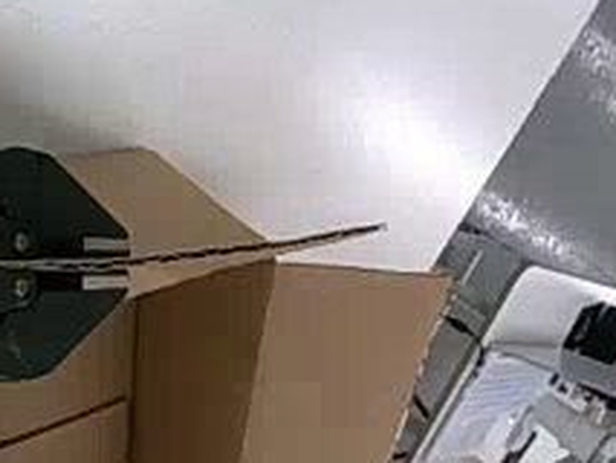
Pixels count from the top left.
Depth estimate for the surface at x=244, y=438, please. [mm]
279 mm

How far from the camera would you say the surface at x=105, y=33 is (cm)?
30 cm

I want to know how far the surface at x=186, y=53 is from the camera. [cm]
32 cm

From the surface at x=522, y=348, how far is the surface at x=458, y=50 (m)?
0.72 m

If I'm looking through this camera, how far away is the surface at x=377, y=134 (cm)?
43 cm

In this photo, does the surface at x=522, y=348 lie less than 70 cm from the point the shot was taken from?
no

